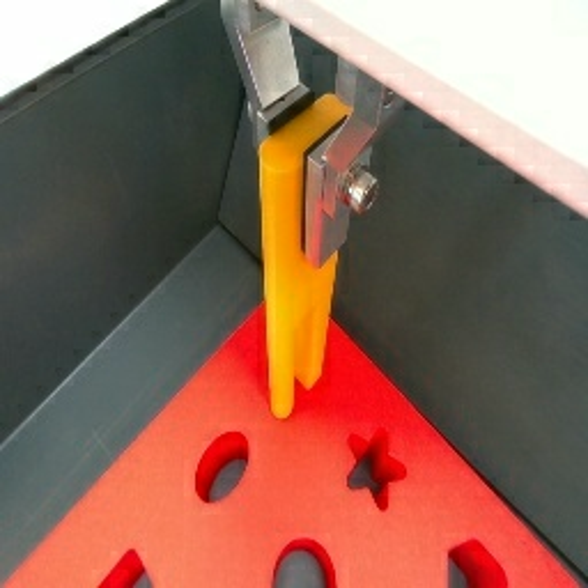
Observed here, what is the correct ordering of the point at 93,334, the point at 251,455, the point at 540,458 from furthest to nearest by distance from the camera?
the point at 93,334, the point at 540,458, the point at 251,455

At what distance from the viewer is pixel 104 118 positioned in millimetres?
255

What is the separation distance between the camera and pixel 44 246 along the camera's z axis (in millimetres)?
254

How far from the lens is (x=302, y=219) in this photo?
14.1 cm

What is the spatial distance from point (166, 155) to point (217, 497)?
208 millimetres

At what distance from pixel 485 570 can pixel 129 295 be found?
0.305 metres

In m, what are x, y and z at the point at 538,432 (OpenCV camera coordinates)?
(0.173, 0.072, 0.245)

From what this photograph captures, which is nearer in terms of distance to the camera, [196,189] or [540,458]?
[540,458]

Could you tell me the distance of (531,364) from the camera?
0.244 meters

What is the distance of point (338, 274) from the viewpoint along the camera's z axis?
307mm

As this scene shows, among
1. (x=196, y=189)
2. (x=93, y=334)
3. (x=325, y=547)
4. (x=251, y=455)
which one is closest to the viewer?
(x=325, y=547)

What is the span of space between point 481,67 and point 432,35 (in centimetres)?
1.0

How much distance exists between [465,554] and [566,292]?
0.141 m

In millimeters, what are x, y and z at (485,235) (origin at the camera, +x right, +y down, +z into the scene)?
(140, -31, 251)

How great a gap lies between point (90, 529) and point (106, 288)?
14.8 cm

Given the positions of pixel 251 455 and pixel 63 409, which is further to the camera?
pixel 63 409

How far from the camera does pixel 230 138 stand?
0.348 meters

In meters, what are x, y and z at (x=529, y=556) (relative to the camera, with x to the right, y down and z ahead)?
(0.139, 0.113, 0.204)

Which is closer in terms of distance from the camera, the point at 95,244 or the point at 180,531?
the point at 180,531

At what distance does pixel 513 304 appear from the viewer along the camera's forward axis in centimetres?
24.6

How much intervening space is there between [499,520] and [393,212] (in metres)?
0.171

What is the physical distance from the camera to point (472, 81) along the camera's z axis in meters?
0.066

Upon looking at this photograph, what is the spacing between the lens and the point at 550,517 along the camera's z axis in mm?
245
